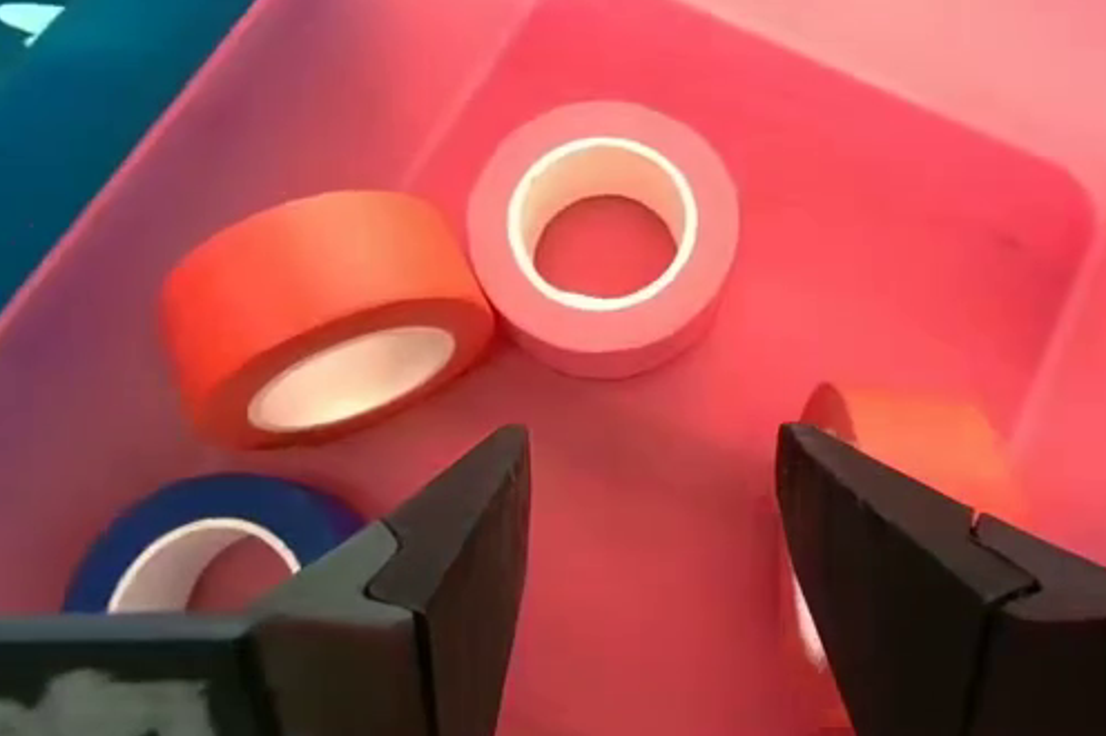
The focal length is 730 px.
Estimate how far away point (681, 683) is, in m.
0.163
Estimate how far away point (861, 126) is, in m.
0.199
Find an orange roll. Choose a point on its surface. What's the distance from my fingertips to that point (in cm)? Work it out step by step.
Where the fingertips would meet: at (673, 465), depth ≈ 10.9 cm
Orange roll: at (326, 308), depth ≈ 12.7 cm
Forward = object depth - fingertip depth = 12.7 - 10.9 = 1.8 cm
Right of the fingertips ≈ -5.9 cm
Down from the fingertips ≈ -2.4 cm
Total distance = √(forward² + right² + down²) = √(1.8² + (-5.9)² + (-2.4)²) = 6.6 cm
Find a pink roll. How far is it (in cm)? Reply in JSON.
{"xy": [605, 224], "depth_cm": 19.0}
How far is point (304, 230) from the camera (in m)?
0.131
